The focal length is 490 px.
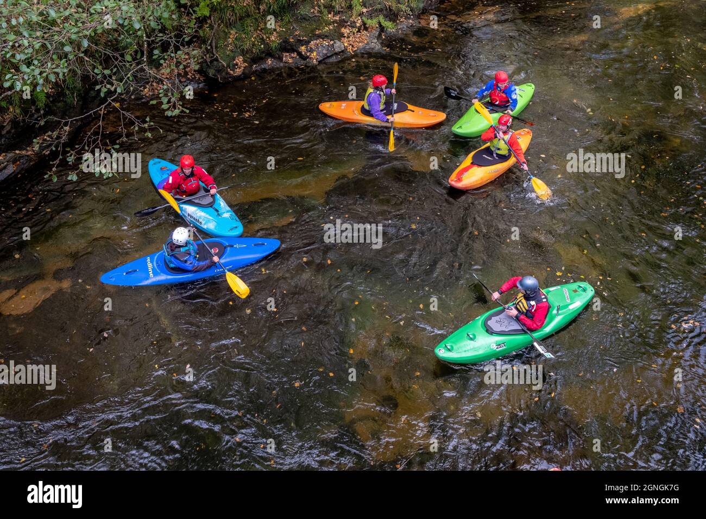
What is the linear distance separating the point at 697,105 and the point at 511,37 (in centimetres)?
462

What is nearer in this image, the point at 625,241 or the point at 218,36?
the point at 625,241

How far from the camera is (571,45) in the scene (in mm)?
12078

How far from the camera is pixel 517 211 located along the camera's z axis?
8.16 metres

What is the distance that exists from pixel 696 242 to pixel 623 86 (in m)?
4.80

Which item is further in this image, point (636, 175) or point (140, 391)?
point (636, 175)

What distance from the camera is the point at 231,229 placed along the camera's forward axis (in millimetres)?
7676

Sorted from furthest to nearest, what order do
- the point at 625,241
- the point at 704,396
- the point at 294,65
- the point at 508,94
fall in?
the point at 294,65
the point at 508,94
the point at 625,241
the point at 704,396

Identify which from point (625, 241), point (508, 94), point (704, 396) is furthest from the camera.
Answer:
point (508, 94)

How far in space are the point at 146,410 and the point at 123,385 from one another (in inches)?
19.7

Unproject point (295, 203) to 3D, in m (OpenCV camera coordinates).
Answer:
(-0.99, -0.96, 8.36)

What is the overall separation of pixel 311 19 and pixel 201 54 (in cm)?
279

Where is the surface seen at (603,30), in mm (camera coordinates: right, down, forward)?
(6473, -5926, 12578)

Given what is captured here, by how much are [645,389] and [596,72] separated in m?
8.10

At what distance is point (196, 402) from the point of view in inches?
231

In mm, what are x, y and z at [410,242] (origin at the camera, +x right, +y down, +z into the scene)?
(909, -271, 7727)

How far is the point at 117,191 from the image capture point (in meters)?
8.53

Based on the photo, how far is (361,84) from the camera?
11.1 meters

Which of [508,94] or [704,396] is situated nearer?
[704,396]

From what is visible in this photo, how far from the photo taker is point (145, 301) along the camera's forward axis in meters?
6.91

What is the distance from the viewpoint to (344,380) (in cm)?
603

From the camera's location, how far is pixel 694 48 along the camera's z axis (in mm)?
11664
